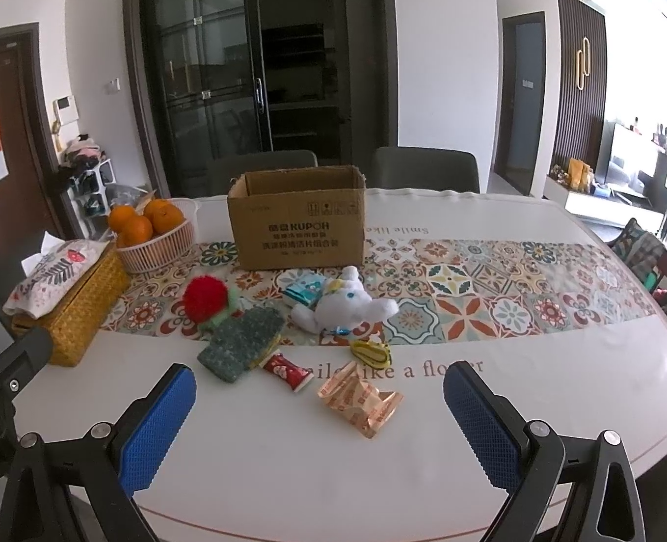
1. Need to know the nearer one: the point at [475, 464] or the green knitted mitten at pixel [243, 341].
Looks like the point at [475, 464].
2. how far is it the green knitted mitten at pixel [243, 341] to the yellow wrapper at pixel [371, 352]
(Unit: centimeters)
My estimate is 17.5 centimeters.
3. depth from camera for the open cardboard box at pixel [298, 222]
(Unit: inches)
It's roughly 20.0 inches from the lens.
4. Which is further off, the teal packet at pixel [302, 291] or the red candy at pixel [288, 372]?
That would be the teal packet.
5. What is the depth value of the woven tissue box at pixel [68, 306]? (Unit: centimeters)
It's roughly 36.5 centimeters from the lens.
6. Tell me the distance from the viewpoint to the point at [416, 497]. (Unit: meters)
That's 0.243 meters.
